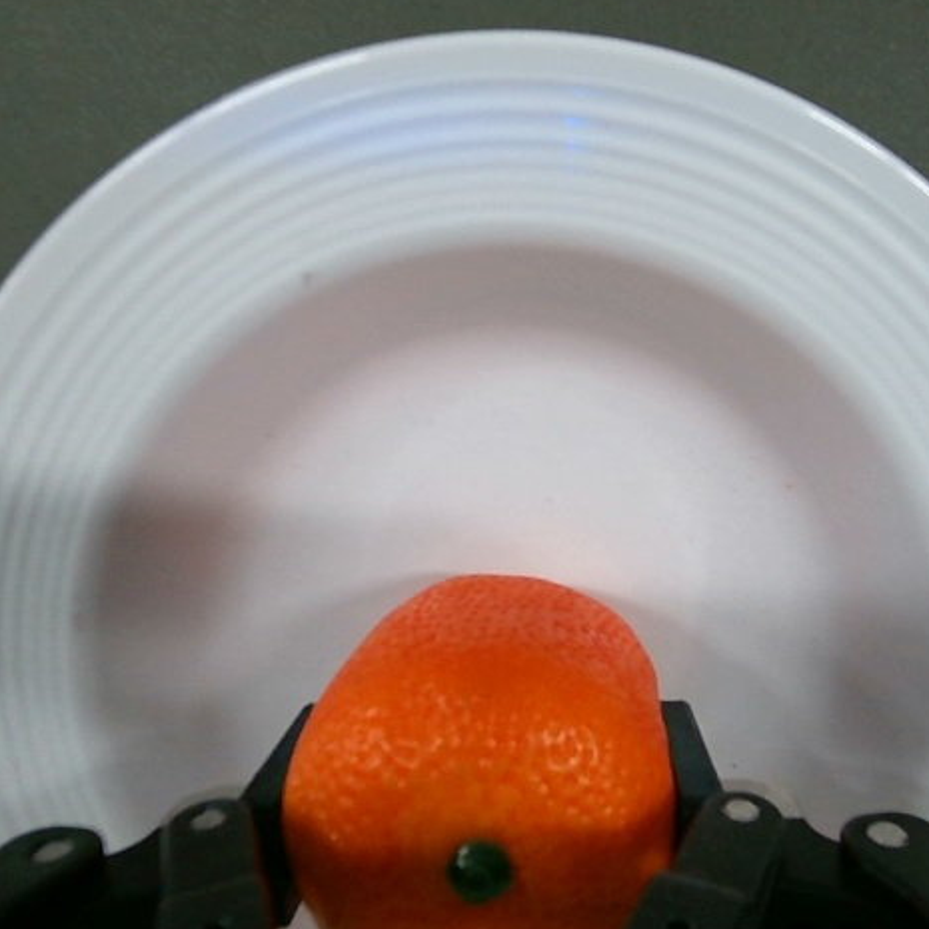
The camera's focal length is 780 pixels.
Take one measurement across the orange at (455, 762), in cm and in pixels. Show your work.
Actual span ≈ 5.8 cm
Edges: (292, 762), (668, 762)
Span in pixels = 668 − 292 = 376 px
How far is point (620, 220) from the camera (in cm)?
13.2
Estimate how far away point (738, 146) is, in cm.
12.6
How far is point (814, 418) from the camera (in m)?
0.14
